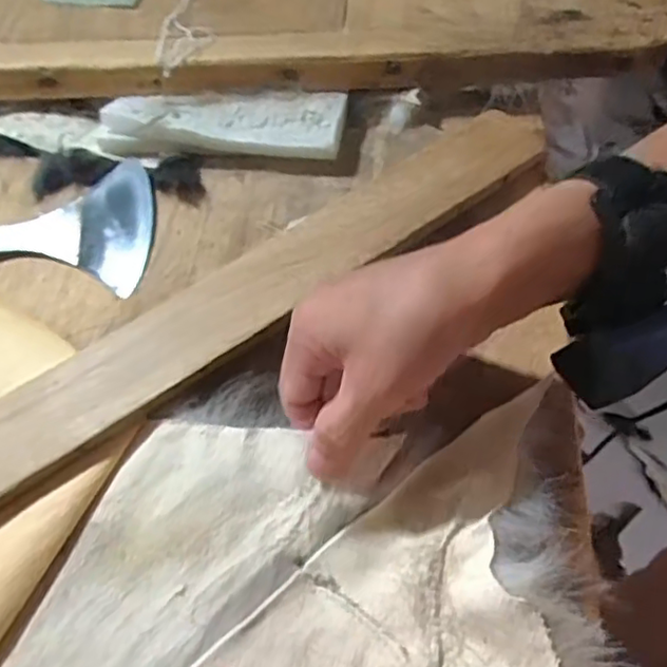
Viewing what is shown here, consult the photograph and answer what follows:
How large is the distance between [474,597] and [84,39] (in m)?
0.399

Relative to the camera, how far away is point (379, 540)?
288 mm

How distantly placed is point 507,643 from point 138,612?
0.491 ft

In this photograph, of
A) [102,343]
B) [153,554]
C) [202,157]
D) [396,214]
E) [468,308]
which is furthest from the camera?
[202,157]

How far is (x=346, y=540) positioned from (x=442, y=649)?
0.058 meters

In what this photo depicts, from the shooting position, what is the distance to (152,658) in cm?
27.4

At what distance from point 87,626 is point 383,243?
22.7cm

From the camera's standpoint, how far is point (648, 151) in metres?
0.268

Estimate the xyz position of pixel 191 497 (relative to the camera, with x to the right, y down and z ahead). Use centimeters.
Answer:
(-6.4, 7.4, 30.2)

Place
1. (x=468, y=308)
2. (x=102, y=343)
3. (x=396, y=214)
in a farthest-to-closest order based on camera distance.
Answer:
(x=396, y=214), (x=102, y=343), (x=468, y=308)

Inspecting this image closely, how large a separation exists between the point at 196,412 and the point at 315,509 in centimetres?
7.6

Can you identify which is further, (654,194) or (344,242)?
(344,242)

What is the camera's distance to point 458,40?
1.297 ft

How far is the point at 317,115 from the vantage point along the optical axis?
40.8 cm

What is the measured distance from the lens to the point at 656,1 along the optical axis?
393 millimetres

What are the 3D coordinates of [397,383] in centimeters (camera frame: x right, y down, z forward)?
(2.4, 1.9, 25.6)

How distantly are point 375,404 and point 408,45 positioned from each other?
0.244 meters

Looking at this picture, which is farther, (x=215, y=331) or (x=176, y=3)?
(x=176, y=3)

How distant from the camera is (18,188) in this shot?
0.423m

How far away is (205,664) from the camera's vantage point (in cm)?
26.7

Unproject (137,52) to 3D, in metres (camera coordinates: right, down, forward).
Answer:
(-0.123, -0.176, 0.420)

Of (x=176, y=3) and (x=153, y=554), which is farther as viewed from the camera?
(x=176, y=3)

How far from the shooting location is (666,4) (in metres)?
0.391
